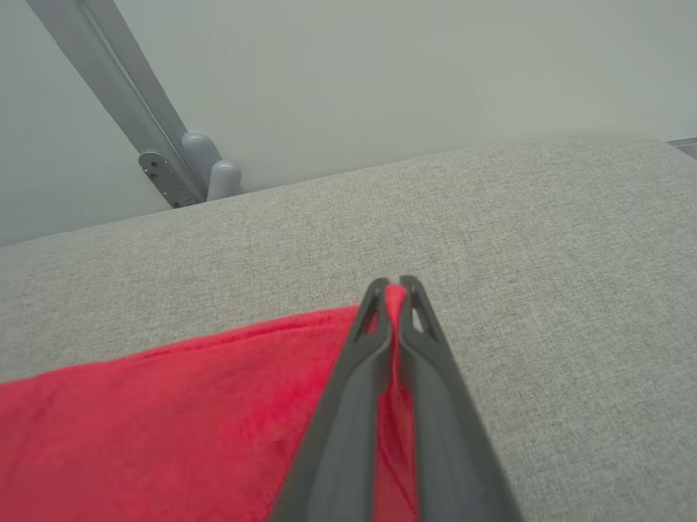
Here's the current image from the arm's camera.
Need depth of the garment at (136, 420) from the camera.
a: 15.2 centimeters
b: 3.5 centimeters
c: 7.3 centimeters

a

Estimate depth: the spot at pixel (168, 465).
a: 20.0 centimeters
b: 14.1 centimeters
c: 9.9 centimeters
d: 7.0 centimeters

b

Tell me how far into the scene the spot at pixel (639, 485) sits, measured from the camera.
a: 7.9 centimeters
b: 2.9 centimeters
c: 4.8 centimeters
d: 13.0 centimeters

d

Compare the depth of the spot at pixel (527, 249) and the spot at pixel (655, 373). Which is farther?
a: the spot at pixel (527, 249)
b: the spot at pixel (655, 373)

a

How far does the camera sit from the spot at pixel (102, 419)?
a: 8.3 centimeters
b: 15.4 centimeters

b

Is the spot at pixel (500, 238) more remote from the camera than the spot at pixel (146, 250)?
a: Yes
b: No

b

